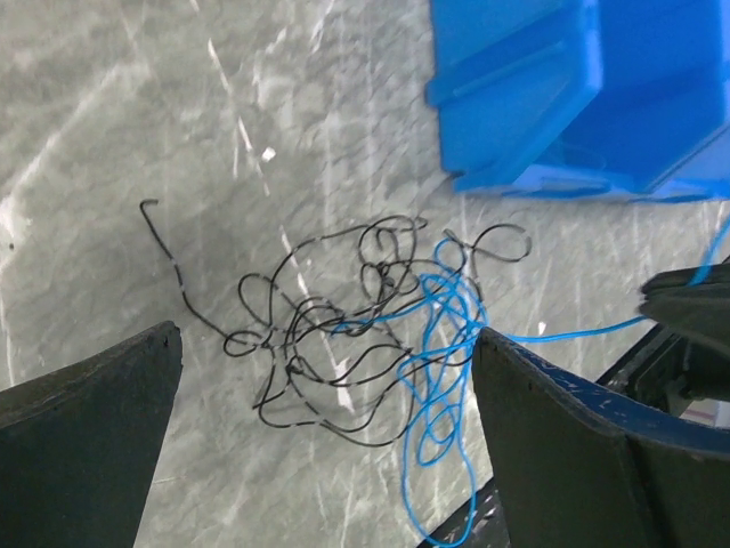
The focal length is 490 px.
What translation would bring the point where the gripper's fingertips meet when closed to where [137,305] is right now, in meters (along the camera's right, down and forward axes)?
(-0.093, -0.004, 0.072)

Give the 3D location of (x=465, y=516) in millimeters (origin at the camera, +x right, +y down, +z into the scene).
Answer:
(68, 164, 333)

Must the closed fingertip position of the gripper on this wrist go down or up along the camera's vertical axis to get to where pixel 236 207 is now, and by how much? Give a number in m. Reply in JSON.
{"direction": "up", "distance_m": 0.052}

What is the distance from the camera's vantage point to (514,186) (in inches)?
11.21

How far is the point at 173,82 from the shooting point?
9.10 inches

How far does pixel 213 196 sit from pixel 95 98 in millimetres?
66

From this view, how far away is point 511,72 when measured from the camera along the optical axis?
0.261m

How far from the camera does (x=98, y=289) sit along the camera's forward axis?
21.2 cm

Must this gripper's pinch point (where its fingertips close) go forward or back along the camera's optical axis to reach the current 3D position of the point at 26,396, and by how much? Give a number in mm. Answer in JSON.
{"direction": "back", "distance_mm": 63}

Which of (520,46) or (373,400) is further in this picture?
(373,400)

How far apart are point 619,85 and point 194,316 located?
1.074 feet

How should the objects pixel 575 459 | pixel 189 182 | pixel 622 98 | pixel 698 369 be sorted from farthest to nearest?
1. pixel 698 369
2. pixel 622 98
3. pixel 189 182
4. pixel 575 459

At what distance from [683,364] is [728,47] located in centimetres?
29.2

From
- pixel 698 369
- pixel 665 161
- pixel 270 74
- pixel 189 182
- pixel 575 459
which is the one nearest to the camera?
pixel 575 459

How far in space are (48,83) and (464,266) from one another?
253 mm

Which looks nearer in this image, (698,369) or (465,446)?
(465,446)

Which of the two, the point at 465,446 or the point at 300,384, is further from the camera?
the point at 465,446

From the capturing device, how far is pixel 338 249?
0.281 meters

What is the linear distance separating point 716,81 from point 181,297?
334mm

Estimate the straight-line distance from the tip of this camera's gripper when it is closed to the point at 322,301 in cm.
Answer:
12.6

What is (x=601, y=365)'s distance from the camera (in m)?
0.423

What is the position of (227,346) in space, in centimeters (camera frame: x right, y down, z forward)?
(-6.9, 3.6, 24.4)

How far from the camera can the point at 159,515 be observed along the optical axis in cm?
22.4

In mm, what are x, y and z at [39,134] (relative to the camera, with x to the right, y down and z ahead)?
(-137, -59, 200)

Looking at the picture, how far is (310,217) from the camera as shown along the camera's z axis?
0.271 m

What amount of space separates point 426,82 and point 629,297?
0.907 feet

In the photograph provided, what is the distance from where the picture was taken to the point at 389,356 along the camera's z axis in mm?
299
